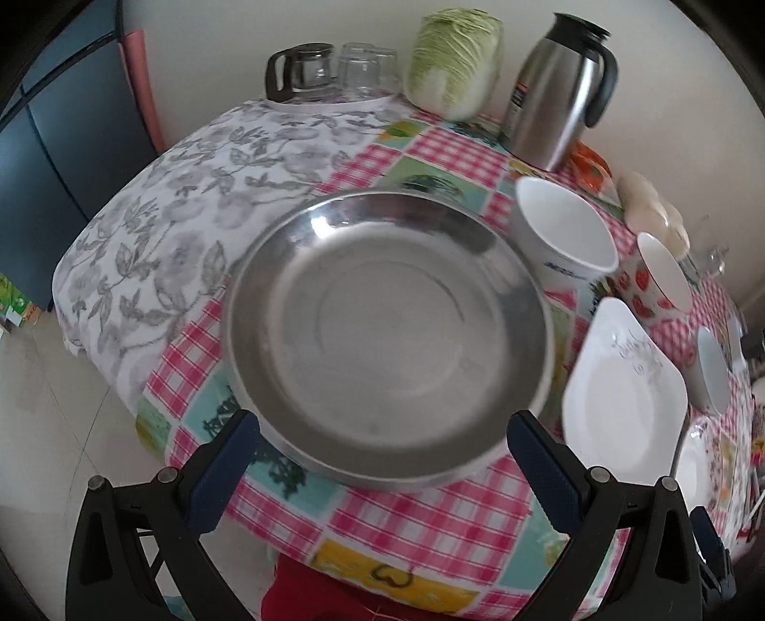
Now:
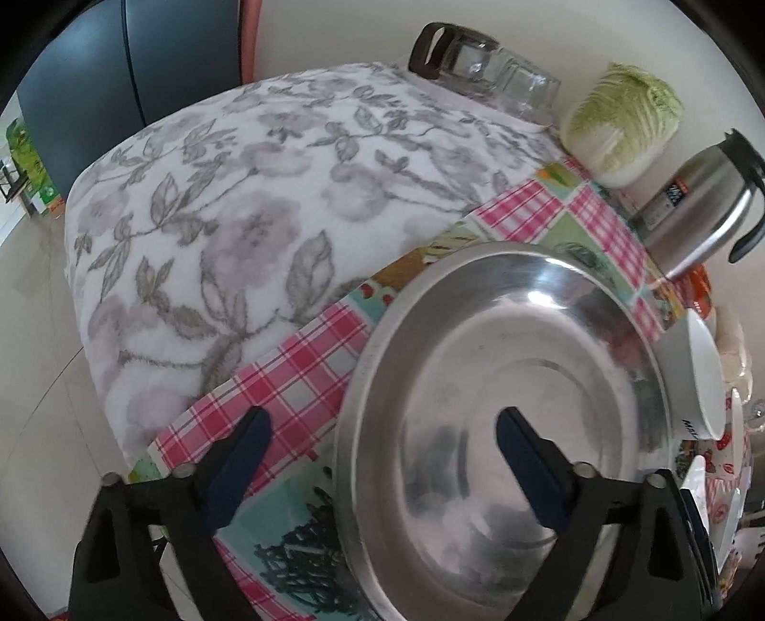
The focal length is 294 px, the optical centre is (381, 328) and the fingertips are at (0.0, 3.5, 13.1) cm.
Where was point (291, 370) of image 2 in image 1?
[211, 318]
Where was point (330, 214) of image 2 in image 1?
[220, 230]
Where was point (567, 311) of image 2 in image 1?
[394, 223]
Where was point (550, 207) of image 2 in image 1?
[386, 158]
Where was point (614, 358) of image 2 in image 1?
[456, 241]
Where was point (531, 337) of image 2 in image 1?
[365, 250]
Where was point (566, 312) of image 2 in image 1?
[395, 224]
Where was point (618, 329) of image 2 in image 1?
[444, 219]
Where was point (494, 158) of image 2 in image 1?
[337, 143]
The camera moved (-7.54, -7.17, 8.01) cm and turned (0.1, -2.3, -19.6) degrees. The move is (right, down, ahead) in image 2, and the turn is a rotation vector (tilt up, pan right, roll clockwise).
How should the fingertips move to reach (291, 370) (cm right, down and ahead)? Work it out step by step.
Same point in image 1: (211, 318)
Lens distortion: too large to triangulate
Depth by eye ≈ 13.2 cm
Right of the camera ≈ -4.2 cm
Down from the camera ≈ 2.0 cm
Offset = (right, down, depth) − fingertips = (-4.2, 2.0, 13.2) − (0.0, 3.5, 13.1) = (-4.2, -1.5, 0.1) cm
Between the fingers? maybe
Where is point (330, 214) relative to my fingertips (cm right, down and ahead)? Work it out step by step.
Same point in image 1: (220, 230)
Lens distortion: too large to triangulate
Depth by eye ≈ 17.5 cm
Right of the camera ≈ -3.2 cm
Down from the camera ≈ -7.2 cm
Offset = (right, down, depth) − fingertips = (-3.2, -7.2, 17.5) − (0.0, 3.5, 13.1) = (-3.2, -10.7, 4.4) cm
Between the fingers? no
